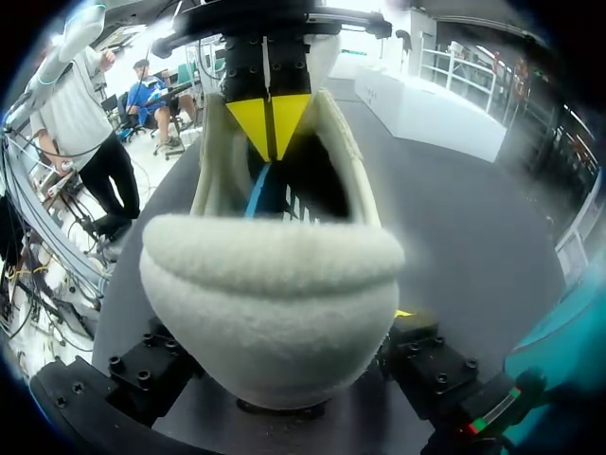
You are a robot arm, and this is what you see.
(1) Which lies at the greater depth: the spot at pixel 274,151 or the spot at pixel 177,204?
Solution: The spot at pixel 177,204
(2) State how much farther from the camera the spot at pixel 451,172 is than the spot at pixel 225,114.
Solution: ~5.5 inches
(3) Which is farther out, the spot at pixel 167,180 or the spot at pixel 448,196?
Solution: The spot at pixel 167,180
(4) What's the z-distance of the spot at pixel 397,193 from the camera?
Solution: ~7.8 inches
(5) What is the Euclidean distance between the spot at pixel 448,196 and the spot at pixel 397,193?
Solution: ~3.1 inches
